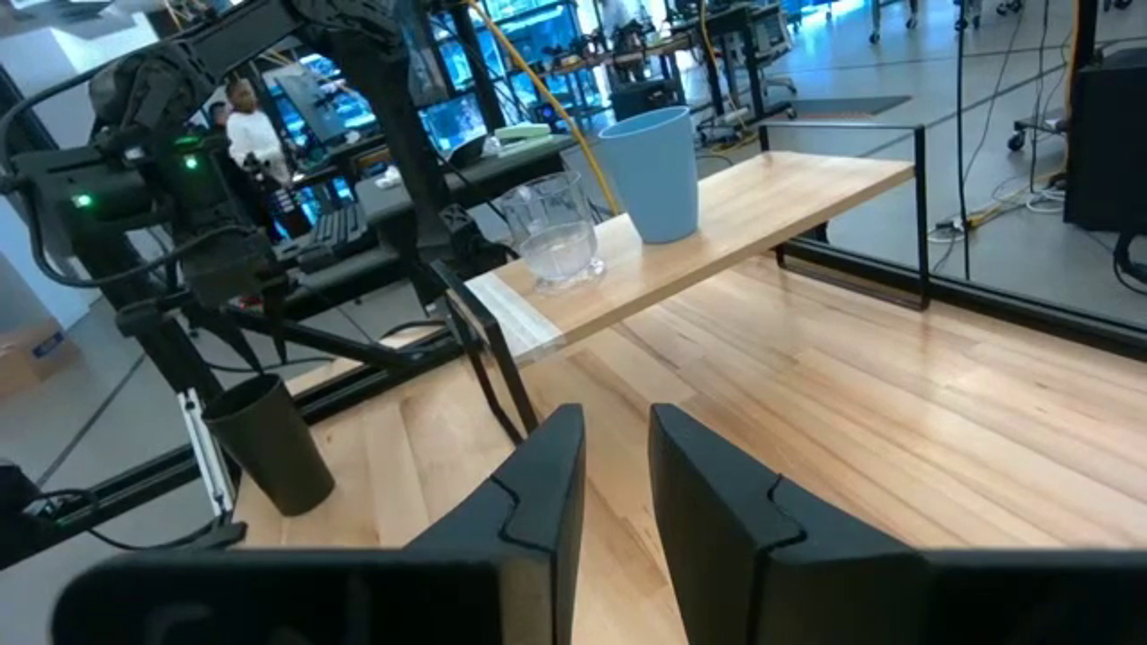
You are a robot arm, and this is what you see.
The larger black cylindrical cup at (253, 418) is fixed in place; which horizontal direction should the blue cup at (647, 142) be shifted to reach it? left
If the blue cup at (647, 142) were slid to the larger black cylindrical cup at (253, 418), which way would it move in the image, down or up? down
Is the blue cup at (647, 142) narrow enough for the fingers, given they open to 11 cm? True or false? true
